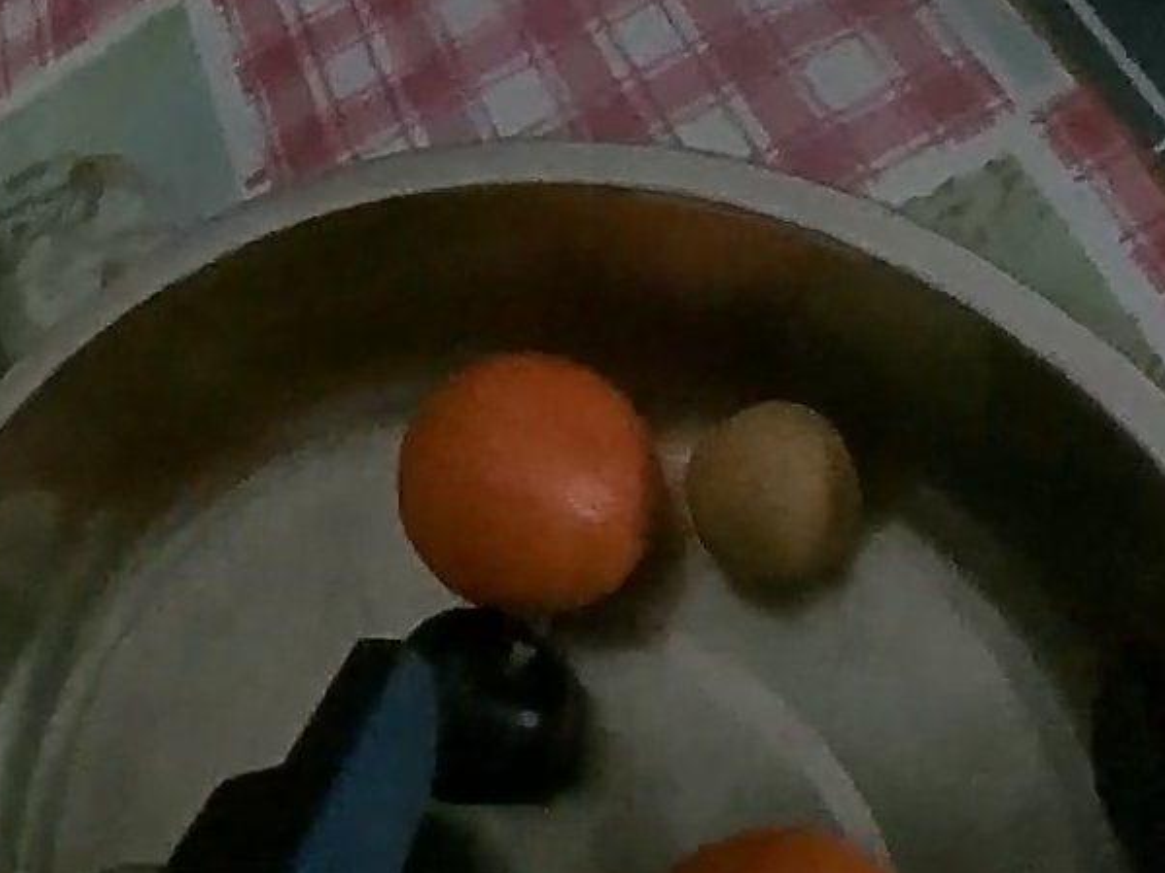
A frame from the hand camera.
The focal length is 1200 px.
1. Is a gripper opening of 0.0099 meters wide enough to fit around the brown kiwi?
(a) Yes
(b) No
b
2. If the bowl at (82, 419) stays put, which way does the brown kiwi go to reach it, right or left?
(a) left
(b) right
a
